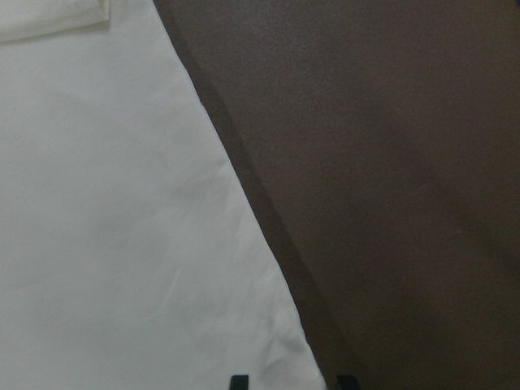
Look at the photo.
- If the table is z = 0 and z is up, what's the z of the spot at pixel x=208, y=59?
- Its height is 0mm.
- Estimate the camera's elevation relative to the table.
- It's 173mm up.
